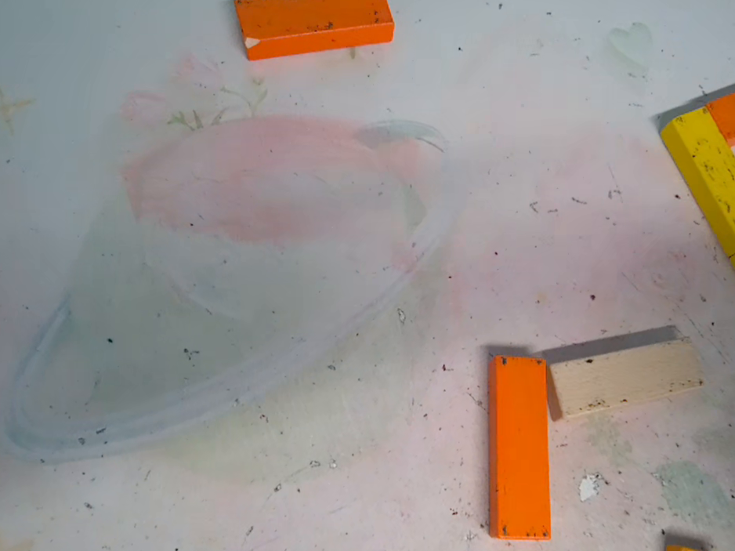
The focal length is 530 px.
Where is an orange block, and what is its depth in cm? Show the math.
Pixel: (324, 19)
Endpoints: (241, 29), (389, 10)
Size in the image = √((389 − 241)² + (29 − 10)²) = 149 px
Actual size ≈ 8.7 cm
Distance = focal length × actual size / size in the image = 530 × 8.7 / 149 = 30.9 cm
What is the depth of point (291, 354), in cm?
27.8
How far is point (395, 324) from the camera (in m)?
0.290
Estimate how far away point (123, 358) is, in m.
0.265
